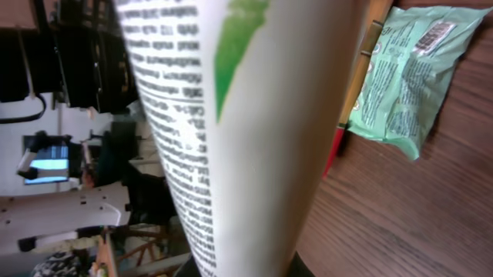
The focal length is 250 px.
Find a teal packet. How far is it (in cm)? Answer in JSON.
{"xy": [427, 33], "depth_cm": 20.7}
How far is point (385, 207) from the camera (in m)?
0.255
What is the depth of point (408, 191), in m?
0.239
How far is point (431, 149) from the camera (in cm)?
22.5
